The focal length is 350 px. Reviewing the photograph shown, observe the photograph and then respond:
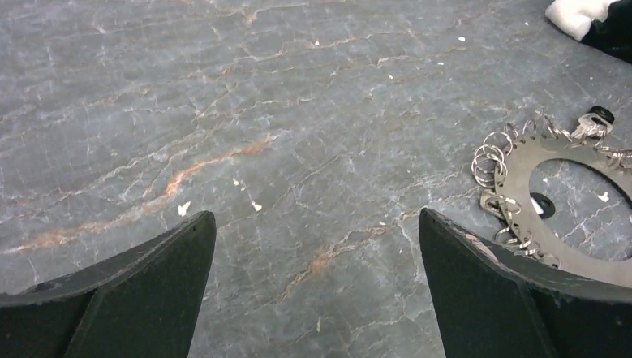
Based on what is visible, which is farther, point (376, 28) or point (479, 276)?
point (376, 28)

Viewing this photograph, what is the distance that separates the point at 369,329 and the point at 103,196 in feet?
0.617

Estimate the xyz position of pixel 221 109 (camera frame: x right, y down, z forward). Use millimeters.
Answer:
(-75, -56, 281)

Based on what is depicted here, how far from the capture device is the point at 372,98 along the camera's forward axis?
30.3 centimetres

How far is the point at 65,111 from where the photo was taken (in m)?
0.265

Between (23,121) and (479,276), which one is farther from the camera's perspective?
(23,121)

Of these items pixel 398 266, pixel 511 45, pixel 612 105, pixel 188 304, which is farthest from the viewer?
pixel 511 45

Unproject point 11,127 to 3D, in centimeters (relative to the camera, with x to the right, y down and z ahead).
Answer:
(-21.9, -3.7, 25.3)

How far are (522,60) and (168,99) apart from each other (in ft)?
1.134

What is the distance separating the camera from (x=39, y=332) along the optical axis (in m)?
0.057

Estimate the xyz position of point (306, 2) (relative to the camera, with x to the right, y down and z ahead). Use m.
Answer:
(-0.010, -0.190, 0.375)

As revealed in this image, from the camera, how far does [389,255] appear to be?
22.6cm

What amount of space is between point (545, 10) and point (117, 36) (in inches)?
18.78

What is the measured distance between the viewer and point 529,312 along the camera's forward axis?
2.80 inches

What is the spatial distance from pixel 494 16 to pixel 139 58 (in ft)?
1.248

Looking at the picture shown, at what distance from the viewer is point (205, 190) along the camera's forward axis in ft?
0.786

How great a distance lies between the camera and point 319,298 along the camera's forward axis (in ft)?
0.680

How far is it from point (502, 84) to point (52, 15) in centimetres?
42.9

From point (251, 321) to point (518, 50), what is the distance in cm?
37.0

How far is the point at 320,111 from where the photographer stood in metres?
0.289

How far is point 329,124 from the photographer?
28.2 cm

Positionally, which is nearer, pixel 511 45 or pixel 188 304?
pixel 188 304

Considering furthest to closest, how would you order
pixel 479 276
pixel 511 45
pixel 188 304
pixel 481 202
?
pixel 511 45 → pixel 481 202 → pixel 188 304 → pixel 479 276
